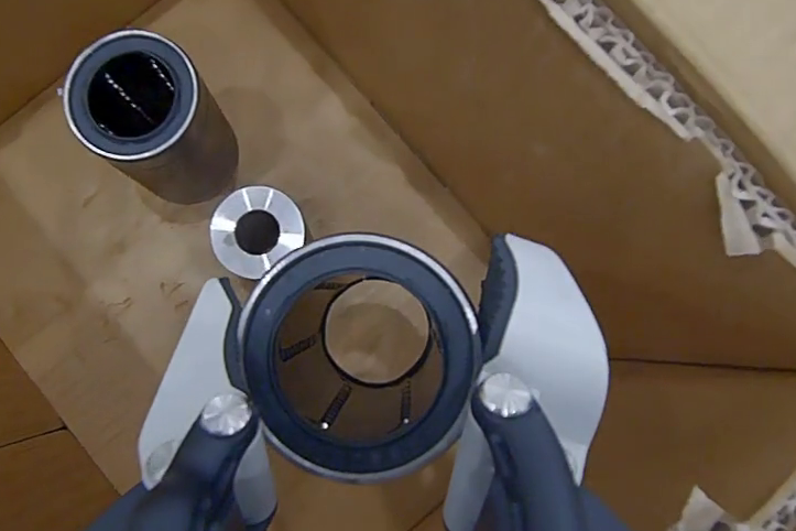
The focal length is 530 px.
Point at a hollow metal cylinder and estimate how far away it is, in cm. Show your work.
Pixel: (140, 107)
Edge pixels: (121, 169), (192, 63)
Size in pixels = √((192 − 121)² + (169 − 63)²) = 128 px
Physical size ≈ 4.8 cm
Depth = focal length × physical size / size in pixels = 530 × 4.8 / 128 = 19.9 cm
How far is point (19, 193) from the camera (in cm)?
26.0
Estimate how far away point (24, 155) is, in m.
0.26
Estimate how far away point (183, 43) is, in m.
0.27
